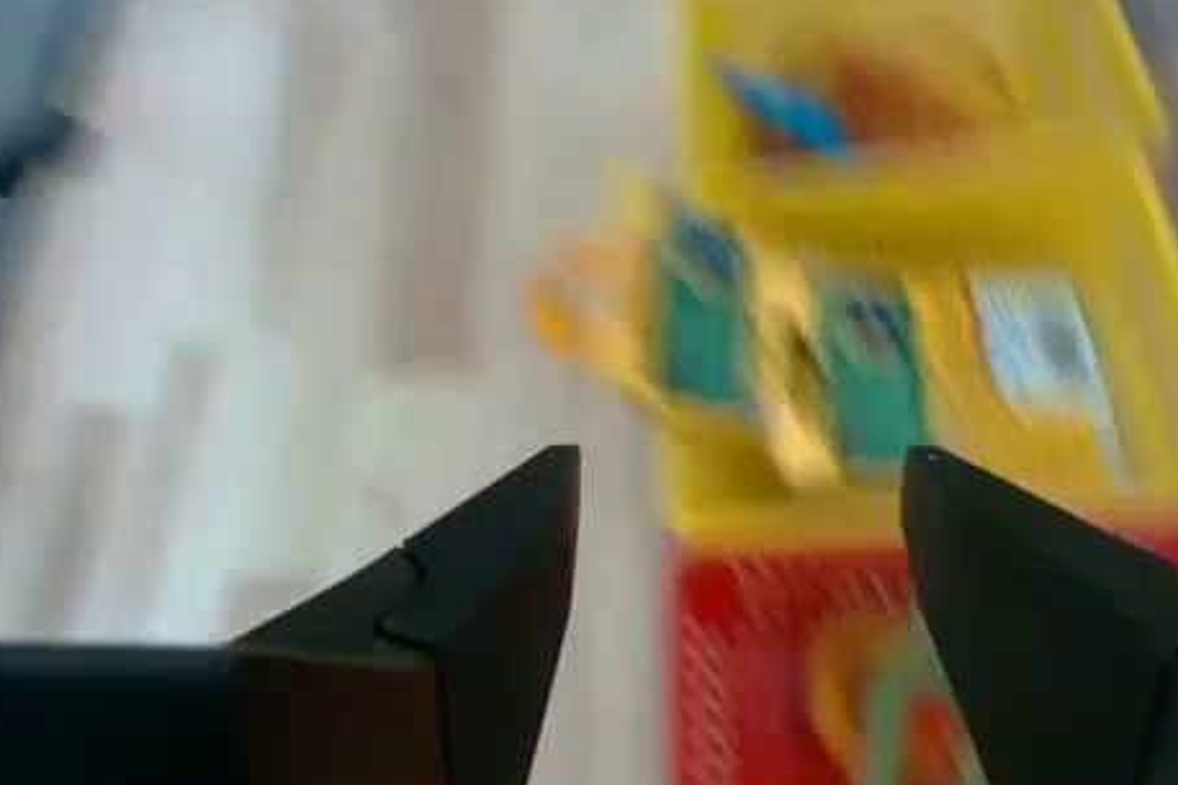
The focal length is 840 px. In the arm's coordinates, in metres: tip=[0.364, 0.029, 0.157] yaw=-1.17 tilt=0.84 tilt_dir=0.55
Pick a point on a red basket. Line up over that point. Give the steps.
Red basket: pixel (754, 600)
Going straight down, the gripper lands at: (778, 637)
Gap right in the picture ≈ -0.006 m
Gap up in the picture ≈ 0.009 m
Picture right, in the arm's axes = (cos(yaw), sin(yaw)) = (cos(-1.17), sin(-1.17)) = (0.390, -0.921)
Picture up, in the arm's axes = (-sin(yaw), cos(yaw)) = (0.921, 0.390)
Move = gap right × picture right + gap up × picture up = -0.006 × (0.390, -0.921) + 0.009 × (0.921, 0.390) = (0.006, 0.009) m
New position = tip + move = (0.364, 0.029) + (0.006, 0.009) = (0.370, 0.038) m
Distance to move = √(0.006² + 0.009²) = 0.011 m
Already lined up (within 0.02 m)? 0.011 < 0.02, so yes
